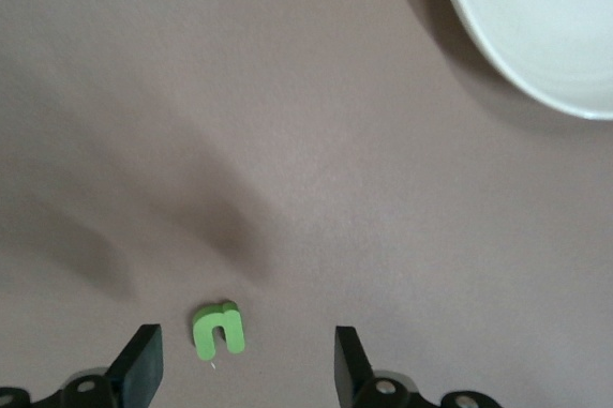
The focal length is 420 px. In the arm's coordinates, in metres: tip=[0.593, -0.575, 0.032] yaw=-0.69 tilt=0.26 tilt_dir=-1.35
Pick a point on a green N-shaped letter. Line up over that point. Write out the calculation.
Green N-shaped letter: at (223, 315)
Spot straight below the gripper: (236, 315)
Error right in the picture: about -0.006 m
Error up in the picture: about 0.000 m
Picture right, in the arm's axes = (cos(yaw), sin(yaw)) = (cos(-0.69), sin(-0.69)) = (0.771, -0.637)
Picture up, in the arm's axes = (-sin(yaw), cos(yaw)) = (0.637, 0.771)
Move = error right * picture right + error up * picture up = -0.006 * (0.771, -0.637) + 0.000 * (0.637, 0.771) = (-0.005, 0.004) m
New position = tip + move = (0.593, -0.575) + (-0.005, 0.004) = (0.588, -0.571) m
Distance to move = sqrt((-0.005)^2 + 0.004^2) = 0.006 m
Lined up already (within 0.02 m)? 0.006 < 0.02, so yes
